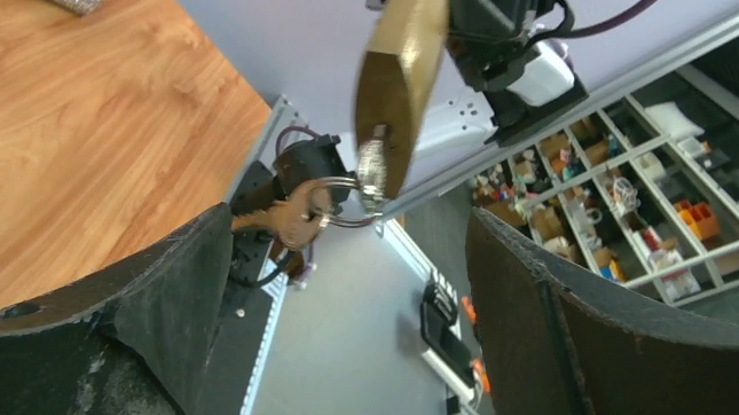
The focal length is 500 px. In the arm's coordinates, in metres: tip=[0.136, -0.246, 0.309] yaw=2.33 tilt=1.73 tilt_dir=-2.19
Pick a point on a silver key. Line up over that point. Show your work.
Silver key: at (370, 164)
Spot straight below the gripper: (348, 212)
Gap right in the picture ≈ -0.011 m (as if seen from straight overhead; perspective puts the point's pixel right of the landing spot)
Gap up in the picture ≈ 0.000 m
Picture right, in the arm's axes = (cos(yaw), sin(yaw)) = (cos(2.33), sin(2.33)) = (-0.688, 0.725)
Picture up, in the arm's axes = (-sin(yaw), cos(yaw)) = (-0.725, -0.688)
Move = gap right × picture right + gap up × picture up = -0.011 × (-0.688, 0.725) + 0.000 × (-0.725, -0.688) = (0.008, -0.008) m
Target = tip + move = (0.136, -0.246) + (0.008, -0.008) = (0.144, -0.254) m
Distance to move = √(0.008² + (-0.008)²) = 0.011 m
Lined up already (within 0.02 m)? 0.011 < 0.02, so yes
